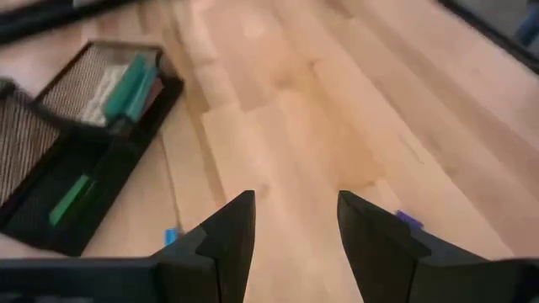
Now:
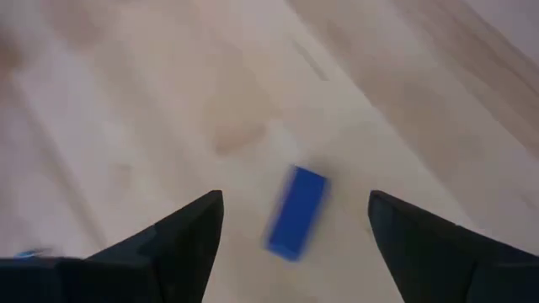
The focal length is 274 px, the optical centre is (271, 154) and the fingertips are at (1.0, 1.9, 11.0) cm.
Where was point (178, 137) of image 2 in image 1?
[309, 174]
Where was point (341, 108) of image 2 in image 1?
[433, 183]
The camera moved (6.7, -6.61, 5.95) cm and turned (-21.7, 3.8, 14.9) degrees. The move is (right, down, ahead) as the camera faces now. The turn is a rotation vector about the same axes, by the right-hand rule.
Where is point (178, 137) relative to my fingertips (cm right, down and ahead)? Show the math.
Same point in image 1: (309, 174)
Lens distortion: small
Without the rotation = (309, 174) rotated by (21.7, -3.8, -14.9) degrees = (282, 60)
Shift in x = 282 - 178 = 104 px
Pixels from centre = 282 - 271 = 11 px
Depth = (focal length · move right - pixels from centre · move ahead) / shift = (274 · 6.7 - 11 · 5.95) / 104 = (1835.8 - 65.45) / 104 = 1770.35 / 104 = 17.0 cm
Right of the camera = (x - centre x) · depth / focal length = (178 - 271) · 17.0 / 274 = -5.8 cm
Down from the camera = (y - centre y) · depth / focal length = (137 - 154) · 17.0 / 274 = -1.1 cm
From the fingertips = (right, down, depth) - fingertips = (-5.8, -1.1, 17.0) - (1.0, 1.9, 11.0) = (-6.8, -3.0, 6.0) cm
Between the fingers? no
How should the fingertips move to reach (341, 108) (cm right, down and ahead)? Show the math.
Same point in image 1: (433, 183)
Lens distortion: small
Without the rotation = (433, 183) rotated by (21.7, -3.8, -14.9) degrees = (407, 37)
Shift in y = 37 - 108 = -71 px
Pixels from centre = 37 - 154 = -117 px
Depth = (focal length · move down - pixels from centre · move ahead) / shift = (274 · (-6.61) - (-117) · 5.95) / (-71) = (-1811.14 - (-696.15)) / (-71) = -1114.99 / (-71) = 15.7 cm
Right of the camera = (x - centre x) · depth / focal length = (341 - 271) · 15.7 / 274 = 4.0 cm
Down from the camera = (y - centre y) · depth / focal length = (108 - 154) · 15.7 / 274 = -2.6 cm
From the fingertips = (right, down, depth) - fingertips = (4.0, -2.6, 15.7) - (1.0, 1.9, 11.0) = (3.0, -4.5, 4.7) cm
Between the fingers? no
